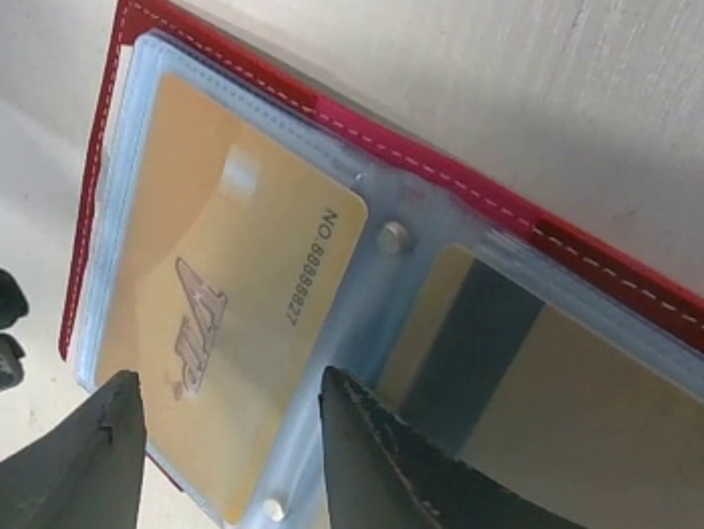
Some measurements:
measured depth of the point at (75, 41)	183 millimetres
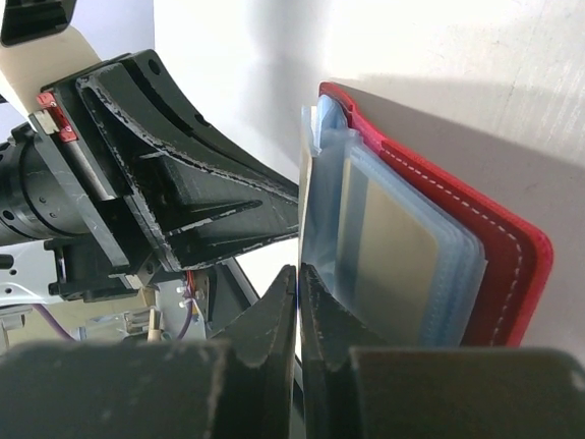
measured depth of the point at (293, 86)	231 millimetres
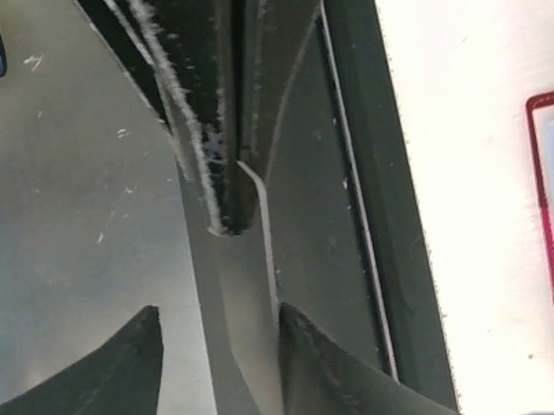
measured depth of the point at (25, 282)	498 millimetres
